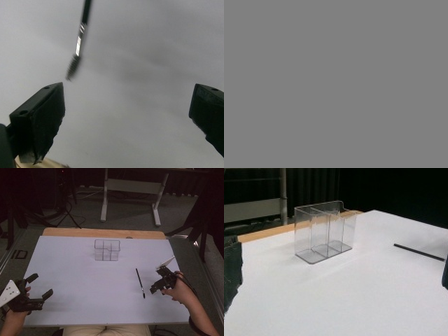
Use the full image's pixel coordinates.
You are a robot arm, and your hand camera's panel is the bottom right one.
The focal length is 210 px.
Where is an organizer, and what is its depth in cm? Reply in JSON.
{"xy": [324, 232], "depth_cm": 40.8}
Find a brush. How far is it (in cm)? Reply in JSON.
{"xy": [418, 252], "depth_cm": 48.6}
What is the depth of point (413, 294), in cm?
33.9
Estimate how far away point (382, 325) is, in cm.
27.4
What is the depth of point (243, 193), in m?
2.147
